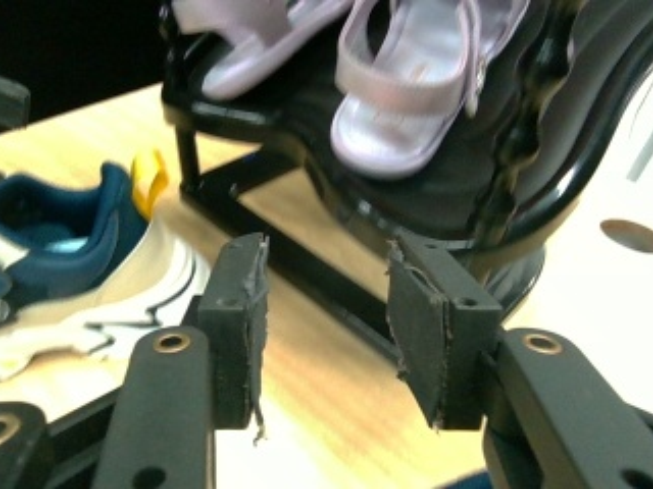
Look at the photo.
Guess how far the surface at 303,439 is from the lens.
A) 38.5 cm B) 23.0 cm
B
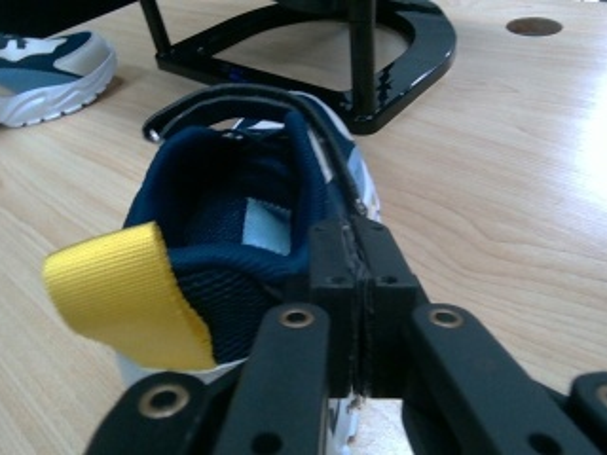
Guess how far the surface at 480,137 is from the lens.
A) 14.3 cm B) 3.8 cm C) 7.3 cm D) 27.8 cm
D
